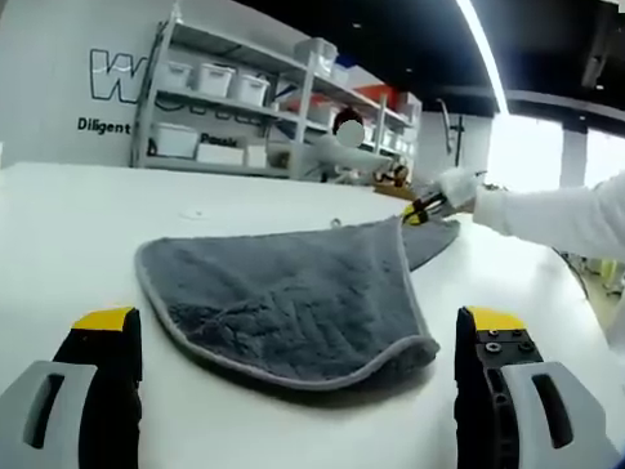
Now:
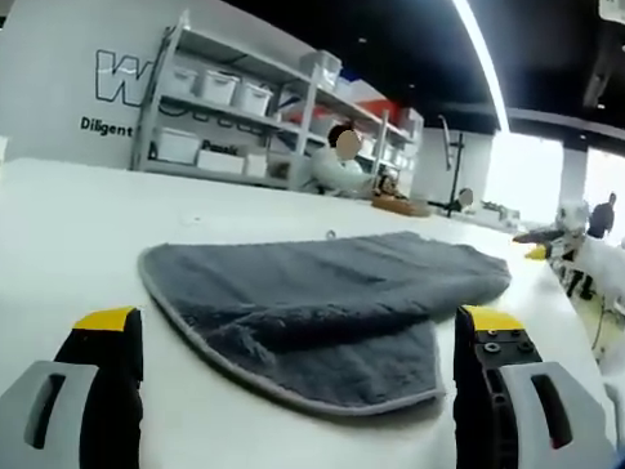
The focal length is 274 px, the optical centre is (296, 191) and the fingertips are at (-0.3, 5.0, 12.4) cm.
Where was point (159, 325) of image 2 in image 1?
[154, 323]
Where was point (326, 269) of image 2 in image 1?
[330, 258]
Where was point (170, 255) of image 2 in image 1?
[168, 249]
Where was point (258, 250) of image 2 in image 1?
[259, 241]
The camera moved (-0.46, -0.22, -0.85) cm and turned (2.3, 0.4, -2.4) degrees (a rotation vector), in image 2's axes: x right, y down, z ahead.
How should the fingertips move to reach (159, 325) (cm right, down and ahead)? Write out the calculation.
Match in image 1: (154, 323)
Lens distortion: too large to triangulate
Estimated depth: about 14.7 cm
Right of the camera: about -9.0 cm
Down from the camera: about 8.7 cm
Offset = (right, down, depth) - fingertips = (-9.0, 8.7, 14.7) - (-0.3, 5.0, 12.4) = (-8.7, 3.7, 2.3) cm
Between the fingers? no
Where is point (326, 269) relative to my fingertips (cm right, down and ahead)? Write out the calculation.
Match in image 1: (330, 258)
Lens distortion: small
Without the rotation = (330, 258) rotated by (-2.3, -0.4, 2.4) degrees = (325, 271)
Parallax in y = 271 - 269 = 2 px, too small to triangulate
Estimated depth: about 31.9 cm
Right of the camera: about 3.6 cm
Down from the camera: about 9.4 cm
Offset = (right, down, depth) - fingertips = (3.6, 9.4, 31.9) - (-0.3, 5.0, 12.4) = (3.9, 4.4, 19.5) cm
Between the fingers? no
